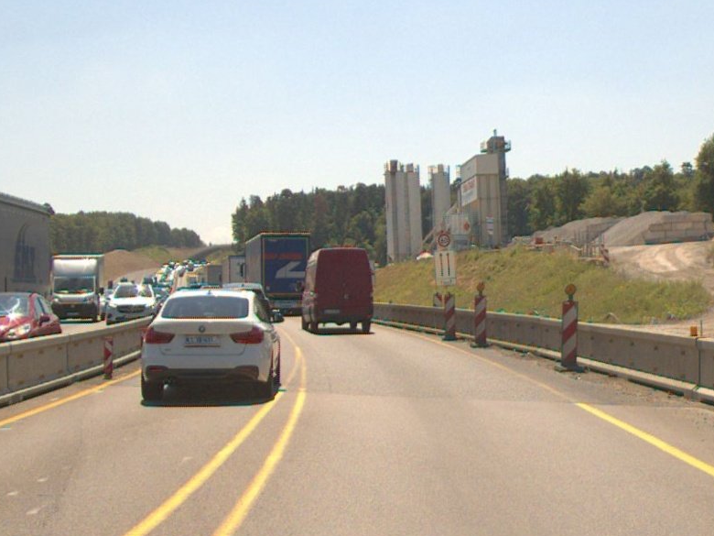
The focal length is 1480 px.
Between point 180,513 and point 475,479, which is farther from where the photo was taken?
point 475,479

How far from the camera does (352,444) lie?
14.9 meters

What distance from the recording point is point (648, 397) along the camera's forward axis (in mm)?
19941

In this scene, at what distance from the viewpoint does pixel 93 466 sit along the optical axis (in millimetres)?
13425

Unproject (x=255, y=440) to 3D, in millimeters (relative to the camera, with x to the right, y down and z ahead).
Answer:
(-1030, 1697, 15442)

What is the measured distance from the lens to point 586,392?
2096 cm

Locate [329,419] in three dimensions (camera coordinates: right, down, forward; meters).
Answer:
(-0.32, 1.73, 17.84)

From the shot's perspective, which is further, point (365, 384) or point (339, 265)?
point (339, 265)

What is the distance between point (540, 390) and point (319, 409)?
3.74m

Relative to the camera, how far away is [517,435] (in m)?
15.3

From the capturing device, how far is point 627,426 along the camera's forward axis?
52.6 feet

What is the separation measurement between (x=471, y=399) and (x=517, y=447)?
20.0 feet

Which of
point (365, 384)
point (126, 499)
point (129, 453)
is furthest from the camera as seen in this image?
point (365, 384)

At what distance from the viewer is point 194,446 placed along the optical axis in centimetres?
1494

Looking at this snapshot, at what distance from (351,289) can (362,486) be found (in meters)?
35.7

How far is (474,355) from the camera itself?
32.3 m

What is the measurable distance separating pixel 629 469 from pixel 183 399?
10415mm

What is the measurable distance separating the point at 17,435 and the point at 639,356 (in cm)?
1032

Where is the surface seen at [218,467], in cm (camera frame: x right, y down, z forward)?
(-121, 167, 1319)

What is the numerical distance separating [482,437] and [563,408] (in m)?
3.62

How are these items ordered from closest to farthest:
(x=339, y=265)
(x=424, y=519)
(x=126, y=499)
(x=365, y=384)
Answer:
(x=424, y=519) → (x=126, y=499) → (x=365, y=384) → (x=339, y=265)

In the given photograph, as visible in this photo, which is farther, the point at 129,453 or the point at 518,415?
the point at 518,415

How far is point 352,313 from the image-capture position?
47.3 meters
